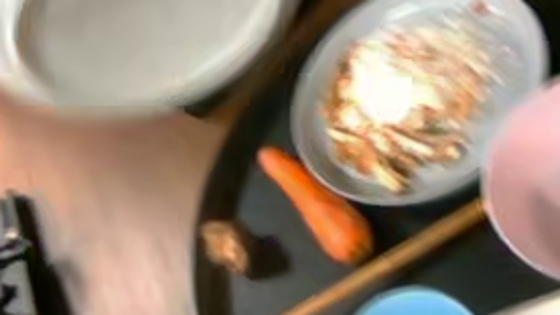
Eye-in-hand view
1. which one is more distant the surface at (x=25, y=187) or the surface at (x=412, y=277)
The surface at (x=25, y=187)
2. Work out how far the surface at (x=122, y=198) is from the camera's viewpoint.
0.603m
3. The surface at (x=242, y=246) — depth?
0.473m
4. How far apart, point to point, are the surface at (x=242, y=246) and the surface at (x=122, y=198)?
0.175m
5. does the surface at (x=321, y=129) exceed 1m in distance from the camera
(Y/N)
N
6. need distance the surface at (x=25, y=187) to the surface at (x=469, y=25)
0.486m
